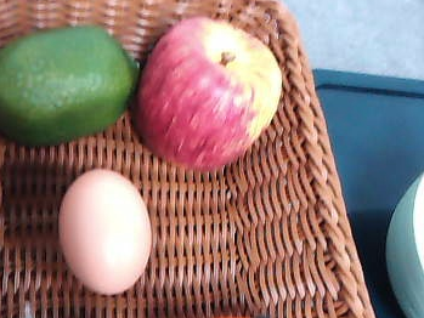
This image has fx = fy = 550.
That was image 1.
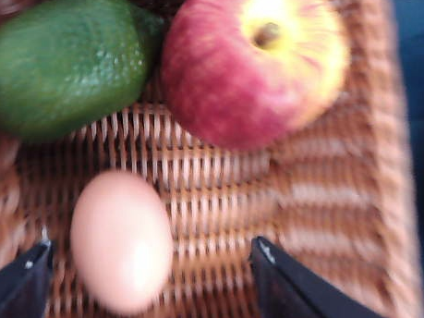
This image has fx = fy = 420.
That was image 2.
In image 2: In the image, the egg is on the left.
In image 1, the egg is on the left.
